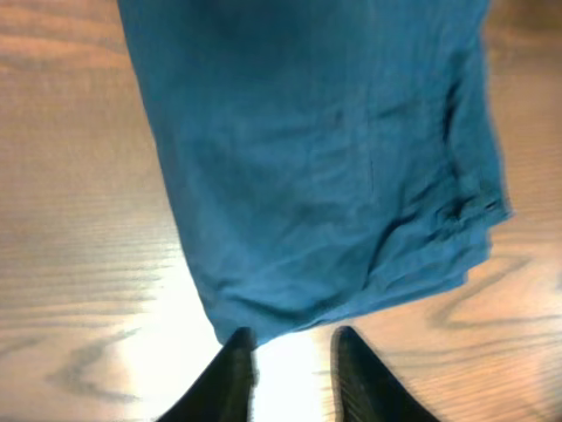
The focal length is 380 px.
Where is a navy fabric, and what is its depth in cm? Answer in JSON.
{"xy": [314, 95], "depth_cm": 27.8}
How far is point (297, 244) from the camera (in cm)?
29.2
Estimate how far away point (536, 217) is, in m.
0.359
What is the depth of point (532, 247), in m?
0.363
